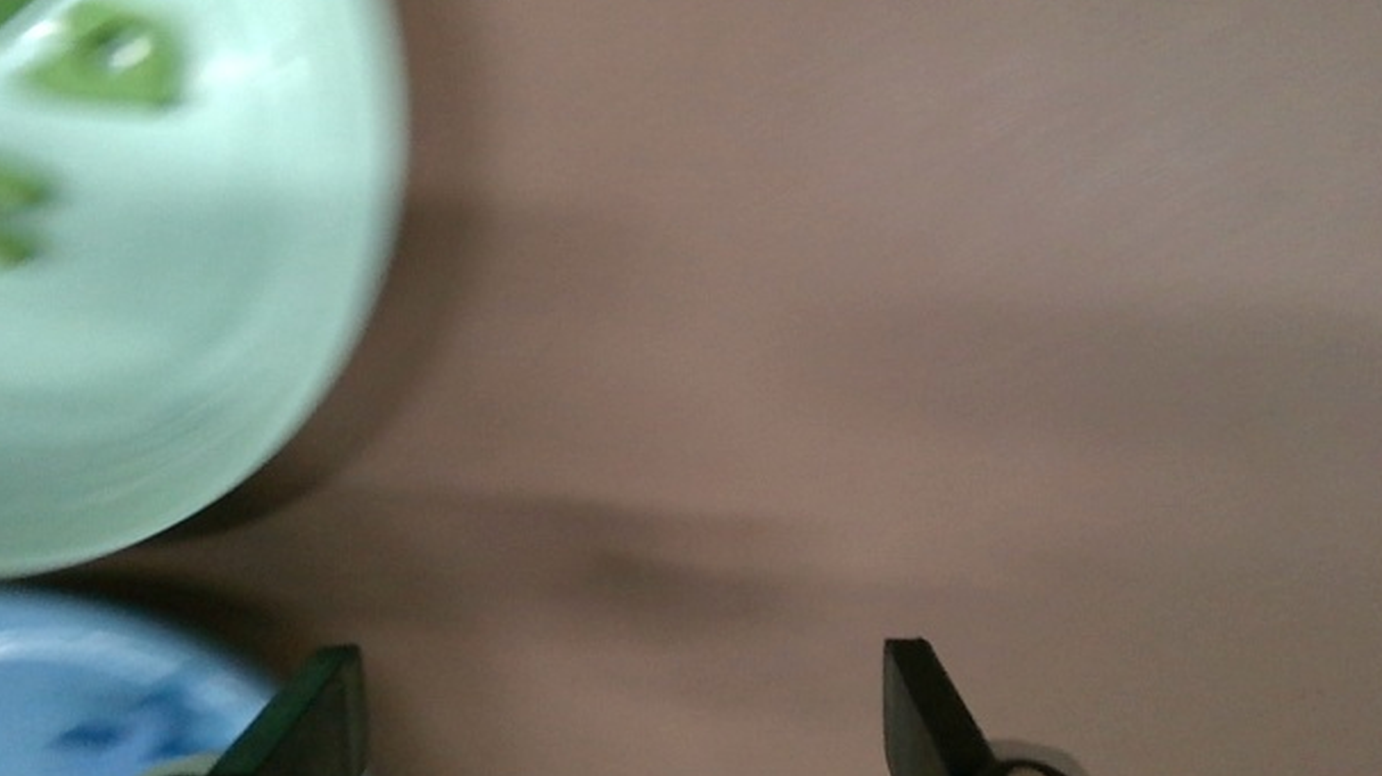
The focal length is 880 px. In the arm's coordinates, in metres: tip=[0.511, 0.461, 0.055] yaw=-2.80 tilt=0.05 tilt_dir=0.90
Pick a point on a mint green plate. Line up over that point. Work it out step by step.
Mint green plate: at (183, 306)
Spot straight below the gripper: (651, 532)
Error right in the picture ~ -0.115 m
Error up in the picture ~ 0.060 m
Picture right, in the arm's axes = (cos(yaw), sin(yaw)) = (cos(-2.80), sin(-2.80)) = (-0.942, -0.335)
Picture up, in the arm's axes = (-sin(yaw), cos(yaw)) = (0.335, -0.942)
Move = error right * picture right + error up * picture up = -0.115 * (-0.942, -0.335) + 0.060 * (0.335, -0.942) = (0.128, -0.018) m
Goal = tip + move = (0.511, 0.461) + (0.128, -0.018) = (0.639, 0.443) m
Distance to move = sqrt(0.128**2 + (-0.018)**2) = 0.129 m
Lined up to begin with (within 0.02 m)? 0.129 >= 0.02, so no
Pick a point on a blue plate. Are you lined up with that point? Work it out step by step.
Blue plate: at (80, 695)
Spot straight below the gripper: (651, 532)
Error right in the picture ~ -0.153 m
Error up in the picture ~ -0.044 m
Picture right, in the arm's axes = (cos(yaw), sin(yaw)) = (cos(-2.80), sin(-2.80)) = (-0.942, -0.335)
Picture up, in the arm's axes = (-sin(yaw), cos(yaw)) = (0.335, -0.942)
Move = error right * picture right + error up * picture up = -0.153 * (-0.942, -0.335) + (-0.044) * (0.335, -0.942) = (0.129, 0.093) m
Goal = tip + move = (0.511, 0.461) + (0.129, 0.093) = (0.640, 0.554) m
Distance to move = sqrt(0.129**2 + 0.093**2) = 0.159 m
Lined up (within 0.02 m)? 0.159 >= 0.02, so no
